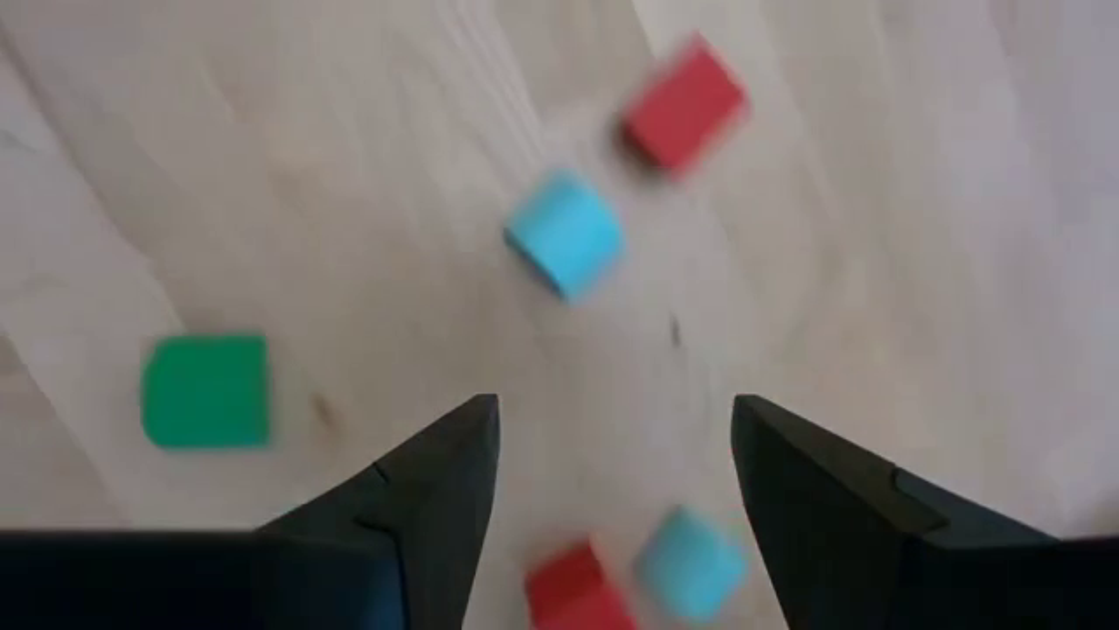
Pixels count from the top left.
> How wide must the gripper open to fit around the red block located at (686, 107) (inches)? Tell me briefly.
About 1.1in.
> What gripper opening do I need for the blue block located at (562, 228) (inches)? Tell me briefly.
Roughly 1.4in.
